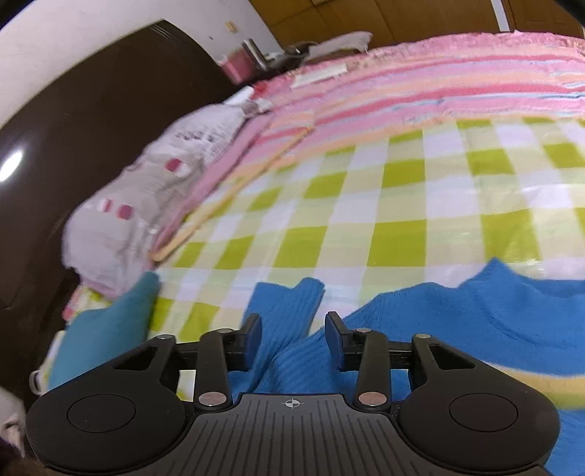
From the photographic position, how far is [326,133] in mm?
500

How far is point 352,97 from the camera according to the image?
1.822ft

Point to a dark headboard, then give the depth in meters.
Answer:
(74, 128), 0.604 meters

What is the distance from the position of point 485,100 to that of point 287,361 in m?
0.480

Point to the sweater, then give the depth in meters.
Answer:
[476,321], 0.154 meters

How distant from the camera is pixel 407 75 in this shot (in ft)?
1.651

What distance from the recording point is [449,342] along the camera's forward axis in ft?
0.520

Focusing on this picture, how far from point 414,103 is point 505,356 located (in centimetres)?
44.9

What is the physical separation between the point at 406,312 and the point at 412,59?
2.390 ft

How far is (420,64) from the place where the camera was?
51.4 centimetres

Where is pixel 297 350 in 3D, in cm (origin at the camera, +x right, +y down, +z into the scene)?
(0.3, 6.9, 18.5)

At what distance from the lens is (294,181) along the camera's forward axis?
41.9 cm

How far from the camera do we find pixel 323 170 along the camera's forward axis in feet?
1.316

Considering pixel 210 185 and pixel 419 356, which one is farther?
pixel 210 185

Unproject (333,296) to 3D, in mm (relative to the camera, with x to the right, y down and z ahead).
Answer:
(37, 40, 246)

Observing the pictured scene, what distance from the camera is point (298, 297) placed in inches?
9.95

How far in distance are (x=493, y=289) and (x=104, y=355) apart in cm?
42.6

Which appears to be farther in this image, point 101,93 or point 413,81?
point 101,93
